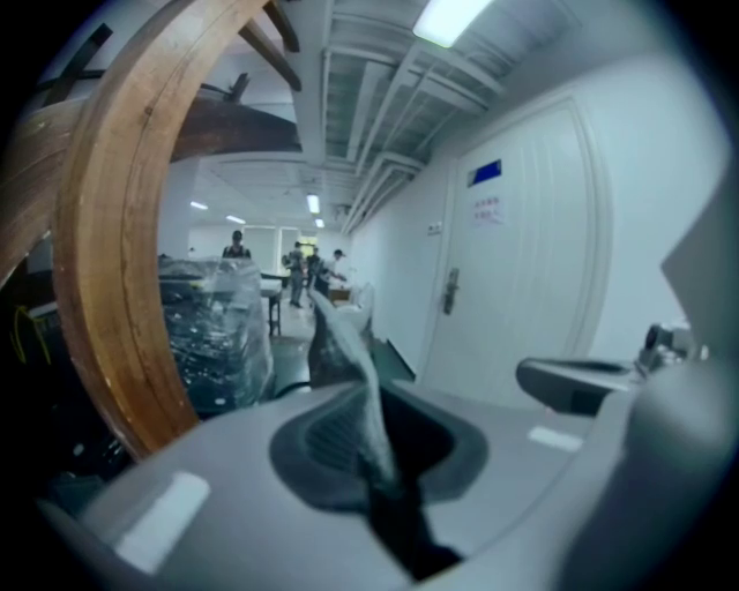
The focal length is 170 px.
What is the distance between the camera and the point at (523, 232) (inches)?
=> 25.7 inches
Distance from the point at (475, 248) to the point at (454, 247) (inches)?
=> 8.2 inches
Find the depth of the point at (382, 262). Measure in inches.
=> 113.8 inches
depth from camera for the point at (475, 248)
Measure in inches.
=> 38.5 inches
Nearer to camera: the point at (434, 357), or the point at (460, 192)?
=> The point at (460, 192)
